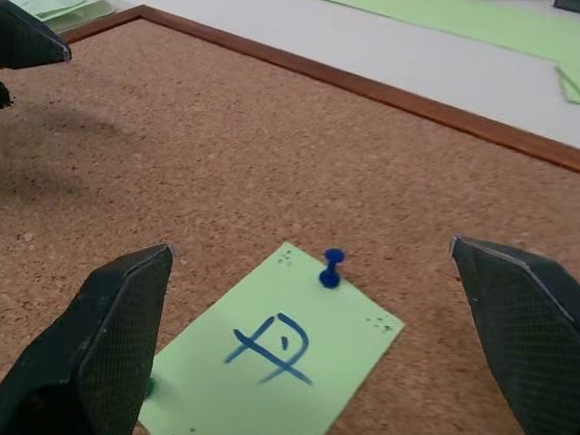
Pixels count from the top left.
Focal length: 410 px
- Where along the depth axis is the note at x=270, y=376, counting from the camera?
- ~123 mm
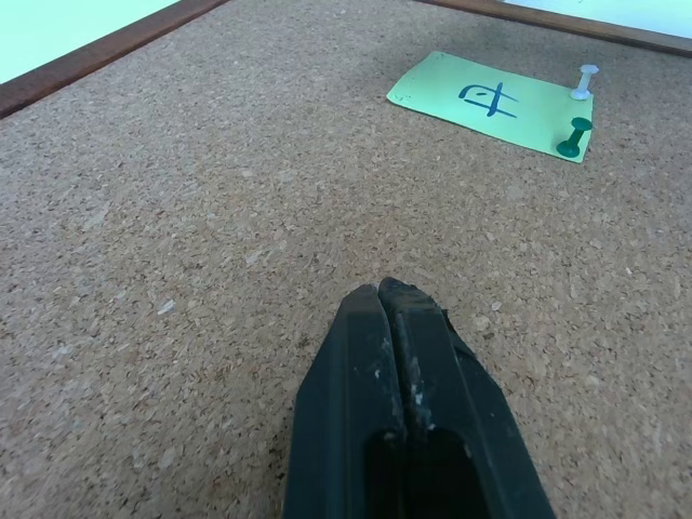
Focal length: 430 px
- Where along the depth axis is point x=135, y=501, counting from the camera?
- ~78 mm
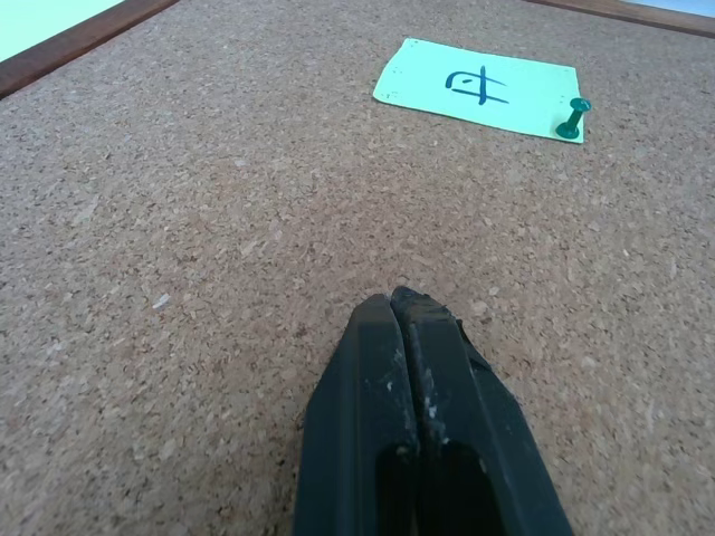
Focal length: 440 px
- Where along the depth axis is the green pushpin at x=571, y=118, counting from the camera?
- ~150 mm
